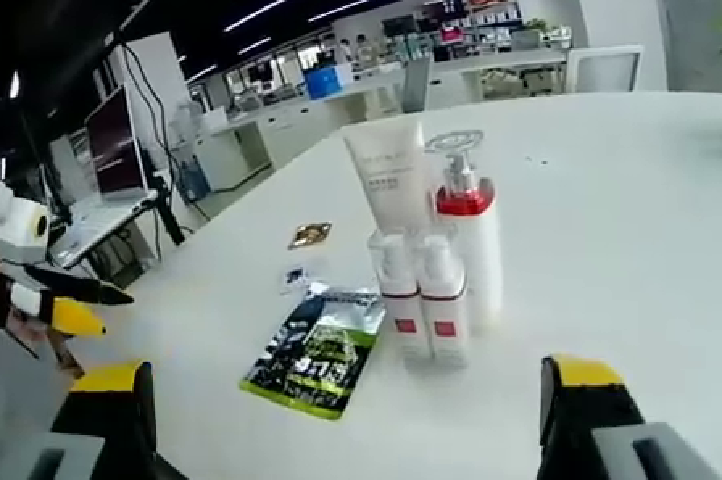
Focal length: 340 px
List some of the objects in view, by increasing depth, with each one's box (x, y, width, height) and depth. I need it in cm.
- small white bottle: [419, 234, 50, 132]; 20.5 cm
- white red pump bottle: [425, 130, 78, 200]; 21.7 cm
- small white bottle: [369, 230, 63, 131]; 22.1 cm
- white squeeze tube: [343, 118, 89, 116]; 23.9 cm
- green black snack packet: [240, 283, 145, 137]; 29.2 cm
- gold foil packet: [288, 222, 44, 28]; 53.9 cm
- black computer monitor: [85, 87, 63, 113]; 64.9 cm
- white chair: [564, 45, 81, 48]; 84.8 cm
- blue box: [306, 66, 36, 34]; 282.3 cm
- black computer monitor: [382, 16, 35, 23]; 483.9 cm
- black computer monitor: [248, 61, 26, 21]; 534.3 cm

